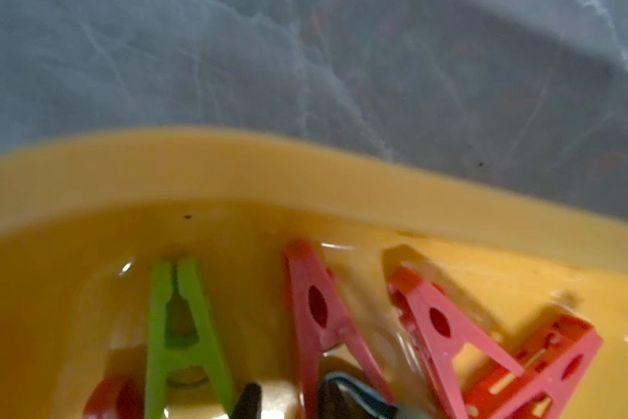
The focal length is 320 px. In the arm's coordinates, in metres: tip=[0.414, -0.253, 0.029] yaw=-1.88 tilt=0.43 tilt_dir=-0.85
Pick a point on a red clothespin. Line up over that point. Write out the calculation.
Red clothespin: pixel (325, 326)
Spot straight below the gripper: (296, 398)
Gap right in the picture ≈ 0.008 m
Gap up in the picture ≈ 0.020 m
Picture right, in the arm's axes = (cos(yaw), sin(yaw)) = (cos(-1.88), sin(-1.88)) = (-0.304, -0.953)
Picture up, in the arm's axes = (-sin(yaw), cos(yaw)) = (0.953, -0.304)
Move = gap right × picture right + gap up × picture up = 0.008 × (-0.304, -0.953) + 0.020 × (0.953, -0.304) = (0.017, -0.014) m
Target = tip + move = (0.414, -0.253) + (0.017, -0.014) = (0.431, -0.267) m
Distance to move = √(0.017² + (-0.014)²) = 0.022 m
Lined up before the move (within 0.02 m)? 0.022 ≥ 0.02, so no
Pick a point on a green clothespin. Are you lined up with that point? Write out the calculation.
Green clothespin: pixel (179, 352)
Spot straight below the gripper: (296, 398)
Gap right in the picture ≈ -0.032 m
Gap up in the picture ≈ 0.018 m
Picture right, in the arm's axes = (cos(yaw), sin(yaw)) = (cos(-1.88), sin(-1.88)) = (-0.304, -0.953)
Picture up, in the arm's axes = (-sin(yaw), cos(yaw)) = (0.953, -0.304)
Move = gap right × picture right + gap up × picture up = -0.032 × (-0.304, -0.953) + 0.018 × (0.953, -0.304) = (0.027, 0.025) m
Target = tip + move = (0.414, -0.253) + (0.027, 0.025) = (0.441, -0.228) m
Distance to move = √(0.027² + 0.025²) = 0.037 m
Lined up (within 0.02 m)? 0.037 ≥ 0.02, so no
